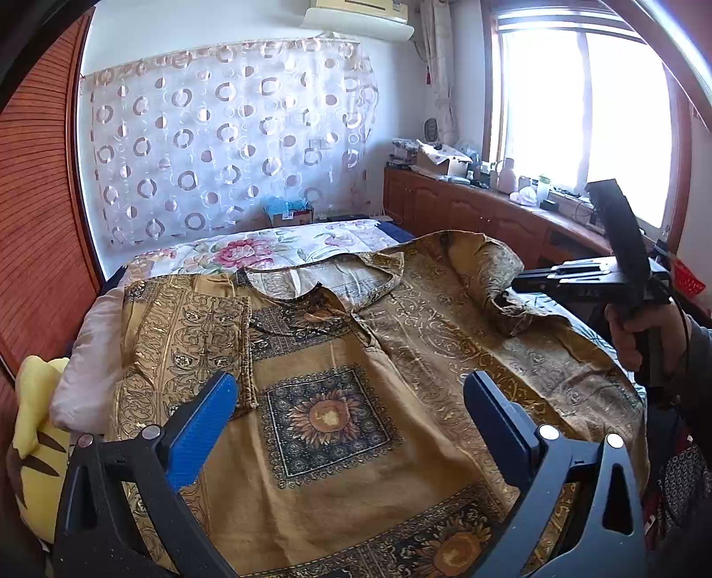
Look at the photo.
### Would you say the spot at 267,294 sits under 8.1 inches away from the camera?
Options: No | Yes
No

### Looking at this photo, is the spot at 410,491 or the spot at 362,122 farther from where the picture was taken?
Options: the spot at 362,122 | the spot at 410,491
the spot at 362,122

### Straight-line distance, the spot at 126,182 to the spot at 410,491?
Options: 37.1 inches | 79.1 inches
79.1 inches

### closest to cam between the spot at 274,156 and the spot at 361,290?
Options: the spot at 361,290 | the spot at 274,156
the spot at 361,290

